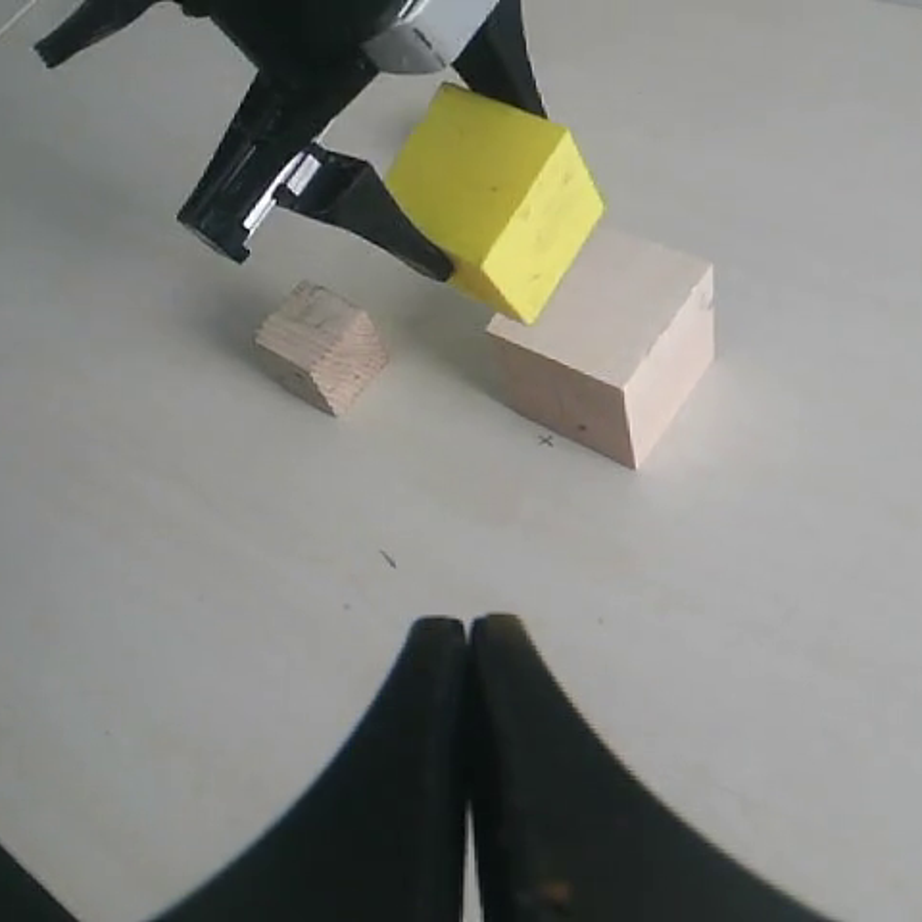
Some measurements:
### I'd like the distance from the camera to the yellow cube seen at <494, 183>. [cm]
36.7 centimeters

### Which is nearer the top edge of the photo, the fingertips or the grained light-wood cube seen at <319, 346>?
the grained light-wood cube seen at <319, 346>

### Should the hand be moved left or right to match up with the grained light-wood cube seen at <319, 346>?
left

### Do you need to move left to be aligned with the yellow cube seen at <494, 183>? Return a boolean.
false

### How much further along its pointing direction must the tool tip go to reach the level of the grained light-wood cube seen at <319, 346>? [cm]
40.5 centimeters

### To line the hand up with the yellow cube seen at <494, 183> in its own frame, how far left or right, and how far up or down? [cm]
1.7 centimeters right, then 3.3 centimeters up

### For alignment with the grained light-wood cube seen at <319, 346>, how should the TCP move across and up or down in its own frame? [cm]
7.2 centimeters left, then 6.9 centimeters down

